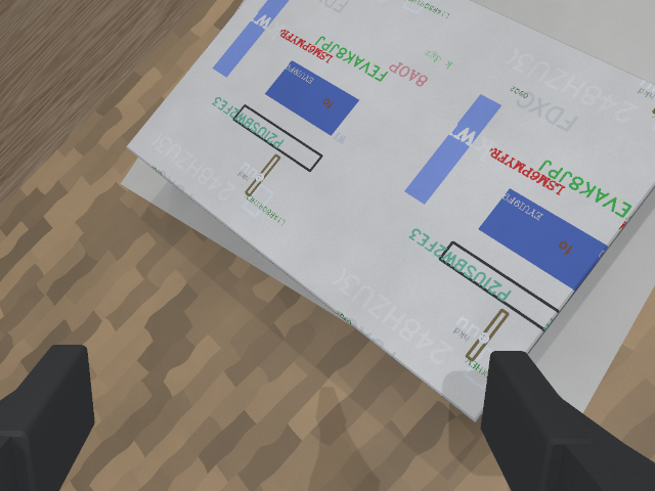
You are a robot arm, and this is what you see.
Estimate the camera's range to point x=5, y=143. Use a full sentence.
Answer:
Looking through the camera, point x=5, y=143 is about 152.9 cm away.
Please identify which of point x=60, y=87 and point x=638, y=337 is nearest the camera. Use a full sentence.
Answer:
Between point x=60, y=87 and point x=638, y=337, the lens is nearest to point x=638, y=337.
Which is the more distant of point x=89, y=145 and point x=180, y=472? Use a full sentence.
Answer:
Comparing how far point x=89, y=145 and point x=180, y=472 are from the camera, the farther is point x=89, y=145.
